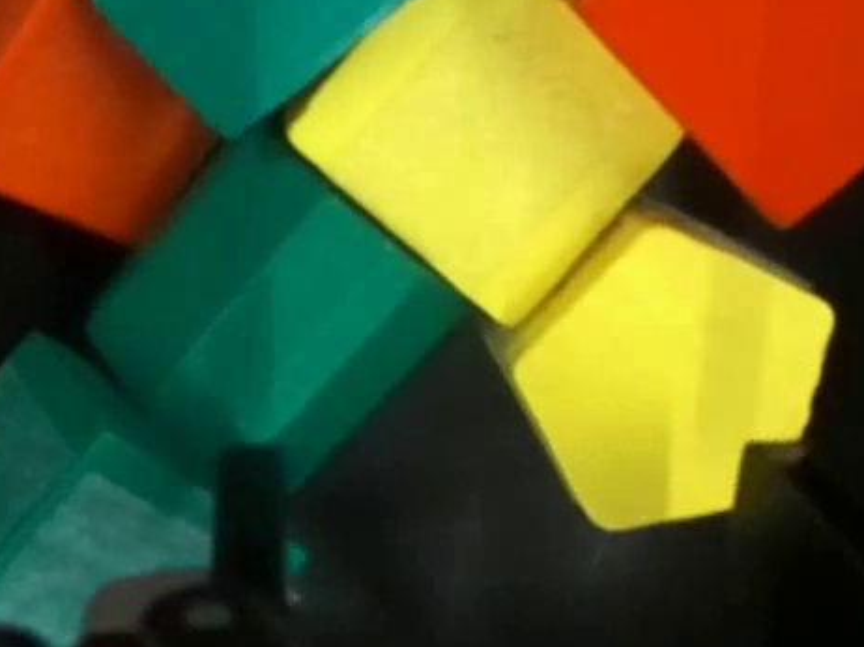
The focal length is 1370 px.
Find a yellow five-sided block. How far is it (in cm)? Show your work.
Position in the image: (681, 361)
Edge pixels: (562, 477), (773, 267)
Size in the image = √((773 − 562)² + (477 − 267)²) = 298 px
Physical size ≈ 3.8 cm
Distance = focal length × physical size / size in the image = 1370 × 3.8 / 298 = 17.5 cm
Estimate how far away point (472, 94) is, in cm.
16.9
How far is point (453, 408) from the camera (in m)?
0.216
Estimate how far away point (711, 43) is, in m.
0.160
